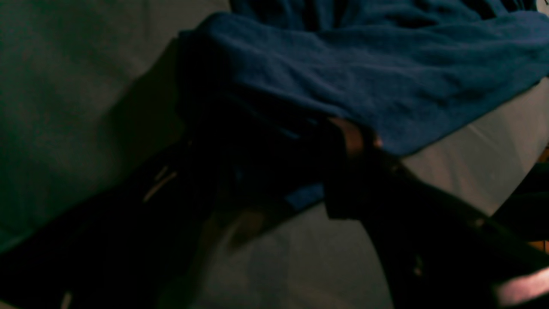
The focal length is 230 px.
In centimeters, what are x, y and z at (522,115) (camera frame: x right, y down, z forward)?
(28.7, -4.9, 27.0)

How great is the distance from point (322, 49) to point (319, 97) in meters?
0.04

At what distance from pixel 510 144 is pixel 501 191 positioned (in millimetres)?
56

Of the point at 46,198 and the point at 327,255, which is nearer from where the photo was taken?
the point at 46,198

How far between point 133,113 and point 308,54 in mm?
106

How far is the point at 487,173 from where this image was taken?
24.1cm

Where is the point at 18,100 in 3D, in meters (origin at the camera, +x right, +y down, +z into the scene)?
(-0.122, -0.027, 0.107)

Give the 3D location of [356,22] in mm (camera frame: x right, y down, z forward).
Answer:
(55, -95, 164)

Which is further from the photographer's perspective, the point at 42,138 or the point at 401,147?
the point at 401,147

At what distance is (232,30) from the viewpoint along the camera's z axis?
0.395ft

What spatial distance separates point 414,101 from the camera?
0.17 metres

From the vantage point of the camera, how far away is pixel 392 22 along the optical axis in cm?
18.0

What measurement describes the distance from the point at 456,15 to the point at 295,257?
257 mm

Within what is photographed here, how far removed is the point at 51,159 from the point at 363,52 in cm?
19.1

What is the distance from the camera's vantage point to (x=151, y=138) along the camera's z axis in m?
0.13

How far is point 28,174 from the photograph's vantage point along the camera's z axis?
107 millimetres

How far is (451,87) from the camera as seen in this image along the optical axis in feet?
0.61

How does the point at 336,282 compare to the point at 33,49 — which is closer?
the point at 33,49

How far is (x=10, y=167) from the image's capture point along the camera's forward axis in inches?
4.12

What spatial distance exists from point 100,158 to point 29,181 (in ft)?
0.10

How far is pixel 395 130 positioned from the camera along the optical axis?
172mm
